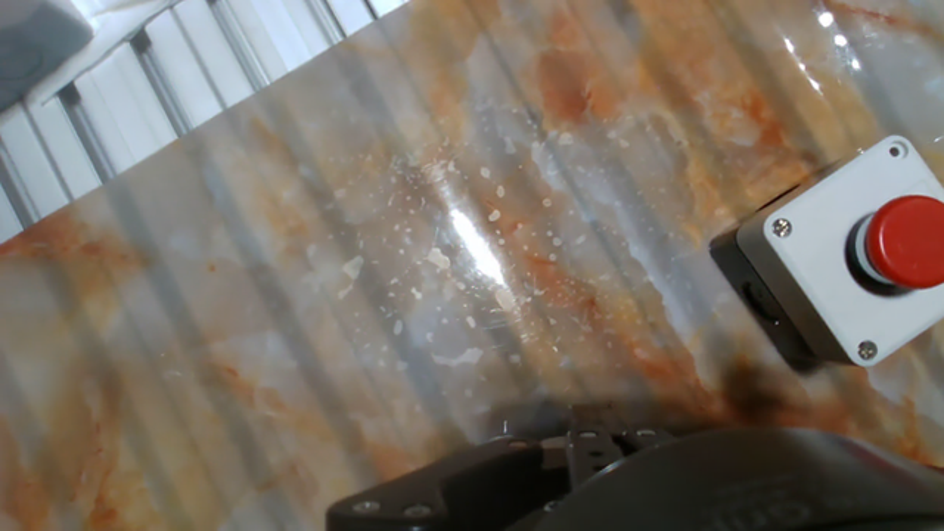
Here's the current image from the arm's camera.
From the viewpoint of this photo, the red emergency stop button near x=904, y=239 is 24 centimeters away.
